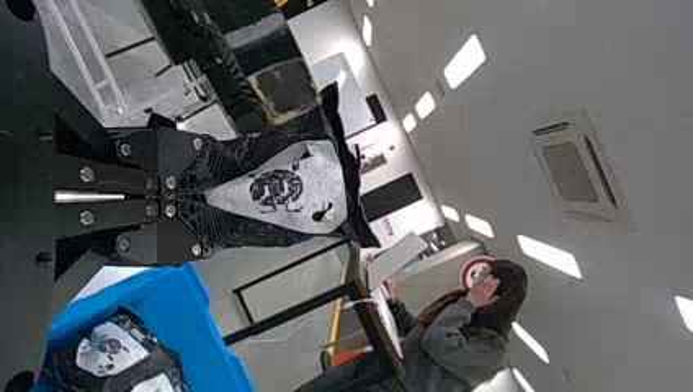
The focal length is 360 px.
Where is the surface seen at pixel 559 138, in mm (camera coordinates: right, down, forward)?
(1724, -469, 2928)

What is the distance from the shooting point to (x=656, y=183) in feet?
7.30

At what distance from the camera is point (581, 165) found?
284.1cm

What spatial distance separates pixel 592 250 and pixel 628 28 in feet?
6.74

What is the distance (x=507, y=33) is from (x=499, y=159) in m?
1.62

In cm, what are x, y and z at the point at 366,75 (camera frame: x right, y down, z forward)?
(31.9, -254.1, 759.6)

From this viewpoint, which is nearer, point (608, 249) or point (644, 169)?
point (644, 169)

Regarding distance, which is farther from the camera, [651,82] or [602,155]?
[602,155]

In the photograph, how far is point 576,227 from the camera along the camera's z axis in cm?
335.0

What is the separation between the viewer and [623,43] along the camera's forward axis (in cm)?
201.4

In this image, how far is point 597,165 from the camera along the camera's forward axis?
2641 mm

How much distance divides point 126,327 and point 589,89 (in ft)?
9.49

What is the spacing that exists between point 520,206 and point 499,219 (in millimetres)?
907

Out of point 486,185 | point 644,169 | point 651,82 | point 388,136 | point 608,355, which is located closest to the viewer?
point 651,82

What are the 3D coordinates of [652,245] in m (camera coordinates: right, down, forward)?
(2.137, 0.366, 2.498)

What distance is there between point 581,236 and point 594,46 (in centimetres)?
184.8

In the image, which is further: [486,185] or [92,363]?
[486,185]

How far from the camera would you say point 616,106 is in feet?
7.37

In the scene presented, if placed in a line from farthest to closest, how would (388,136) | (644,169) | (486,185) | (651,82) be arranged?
(388,136)
(486,185)
(644,169)
(651,82)

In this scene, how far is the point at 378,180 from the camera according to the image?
329.55 inches

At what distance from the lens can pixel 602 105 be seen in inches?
92.90

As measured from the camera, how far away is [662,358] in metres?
2.98

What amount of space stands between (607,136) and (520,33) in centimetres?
108.1
